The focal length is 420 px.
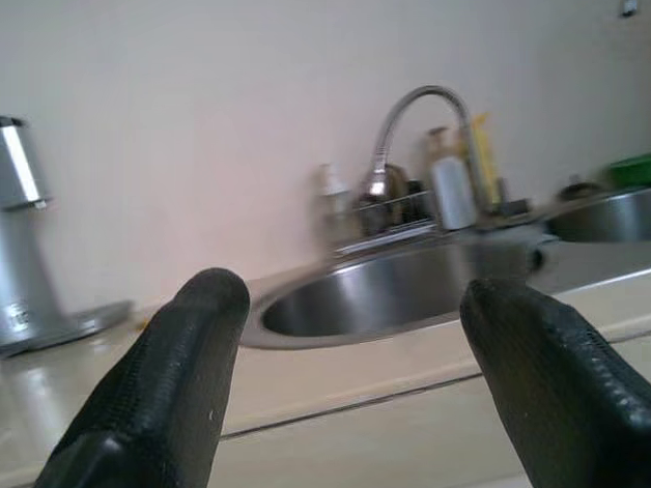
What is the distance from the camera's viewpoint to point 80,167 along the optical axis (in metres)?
0.848

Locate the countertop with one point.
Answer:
[337, 385]

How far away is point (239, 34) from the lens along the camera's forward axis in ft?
2.700

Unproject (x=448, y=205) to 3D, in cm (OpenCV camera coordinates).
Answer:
(22.2, -6.9, 76.5)

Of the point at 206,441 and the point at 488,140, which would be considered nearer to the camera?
the point at 206,441

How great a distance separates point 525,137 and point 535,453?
2.831ft

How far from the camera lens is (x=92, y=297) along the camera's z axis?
0.867m

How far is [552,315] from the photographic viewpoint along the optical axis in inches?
2.85

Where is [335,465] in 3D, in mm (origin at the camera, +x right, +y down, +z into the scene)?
(6, 143, 272)

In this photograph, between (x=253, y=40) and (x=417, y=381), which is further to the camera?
(x=253, y=40)

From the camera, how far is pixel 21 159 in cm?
72.7

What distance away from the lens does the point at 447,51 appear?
810 mm

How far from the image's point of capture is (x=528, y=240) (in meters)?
0.566

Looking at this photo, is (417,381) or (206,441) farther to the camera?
(417,381)

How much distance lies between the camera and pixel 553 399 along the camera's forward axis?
6.6 centimetres

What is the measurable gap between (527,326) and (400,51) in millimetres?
837

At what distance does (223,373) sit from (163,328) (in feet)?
0.064

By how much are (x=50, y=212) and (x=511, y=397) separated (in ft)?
3.206
